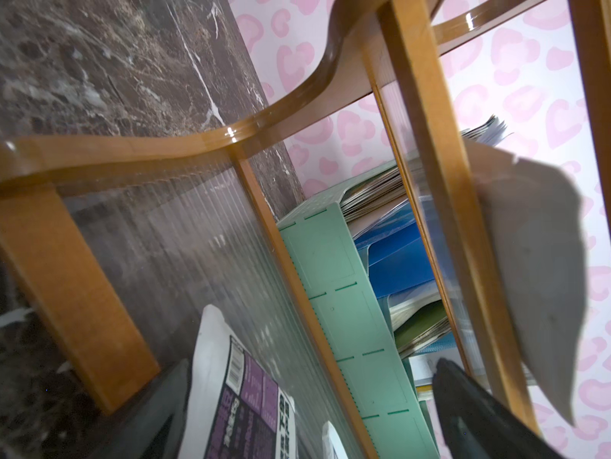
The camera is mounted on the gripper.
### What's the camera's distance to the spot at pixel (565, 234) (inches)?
2.5 inches or so.

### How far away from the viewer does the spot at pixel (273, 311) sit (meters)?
Somewhere near 0.243 meters.

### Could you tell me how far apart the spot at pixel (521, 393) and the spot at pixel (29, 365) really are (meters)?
Around 0.185 meters, point to point.

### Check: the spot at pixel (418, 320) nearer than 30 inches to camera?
yes

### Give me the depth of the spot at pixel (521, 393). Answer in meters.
I'd say 0.098 meters.

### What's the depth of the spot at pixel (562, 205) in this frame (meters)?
Roughly 0.061 meters.

